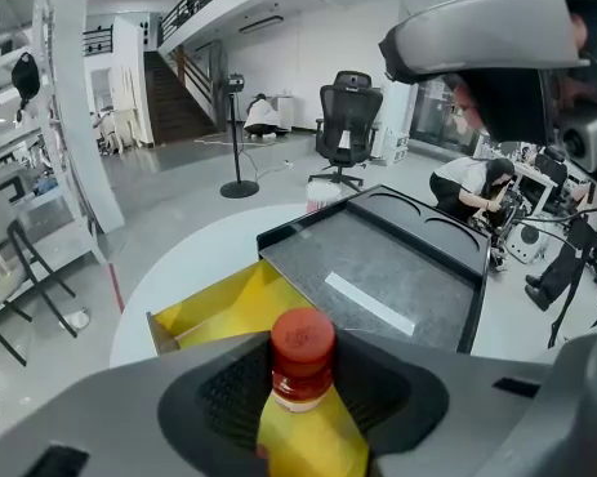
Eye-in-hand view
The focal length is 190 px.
Operator: Is the separation between the flat dark grey lid at (396, 270) and the camera under 300 millimeters? True or false?
Robot: true
Operator: What's the camera's distance to the surface at (329, 119)? Give it in mm. Tell me briefly.
Robot: The camera is 1569 millimeters from the surface at (329, 119).
Operator: Estimate how far from the lens the surface at (435, 282) is. Give it in mm. Tell me briefly.
Robot: It's about 175 millimeters away.
Operator: I need to know which is nearer the camera, the surface at (205, 191) or the surface at (414, 187). Tell me briefly.
Robot: The surface at (205, 191) is closer.
Operator: Estimate the camera's range to the surface at (329, 121). Give it in mm. Tell me briefly.
Robot: 1590 millimeters, roughly.
